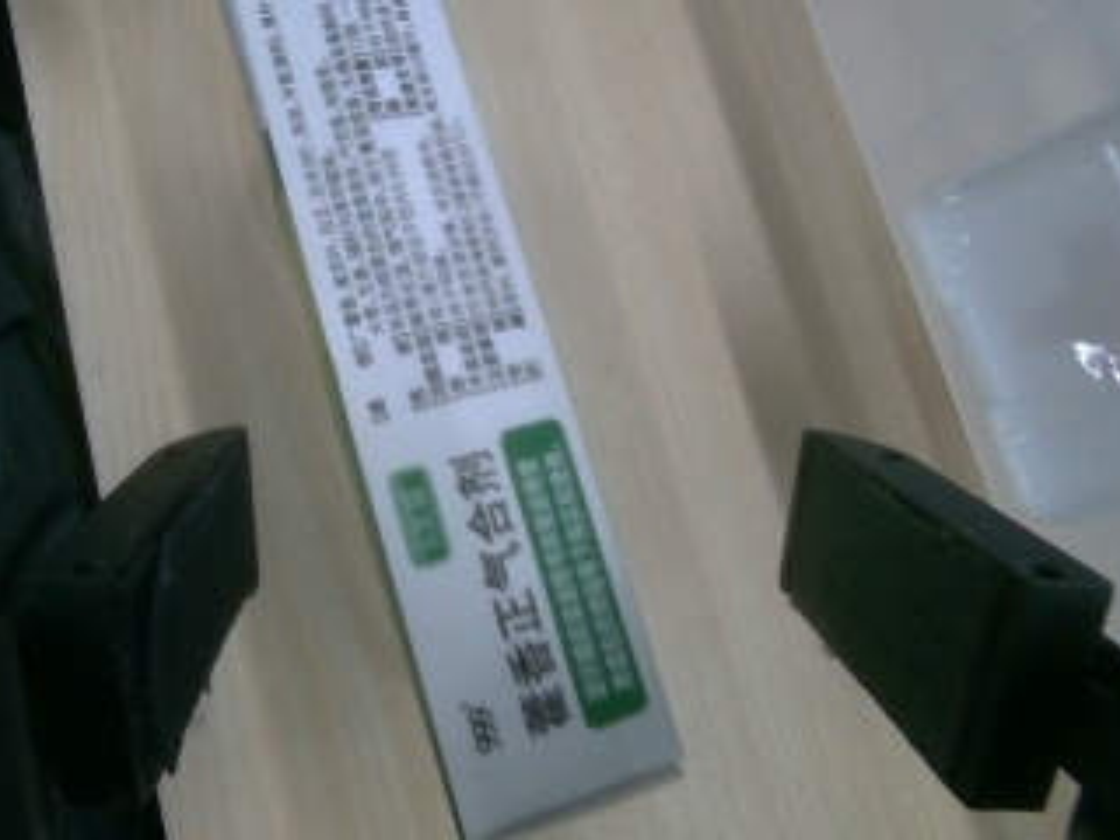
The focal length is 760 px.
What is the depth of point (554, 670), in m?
0.09
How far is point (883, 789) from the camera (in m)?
0.18
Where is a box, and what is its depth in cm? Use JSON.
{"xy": [463, 383], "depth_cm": 9.1}
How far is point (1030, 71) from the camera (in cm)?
22.1
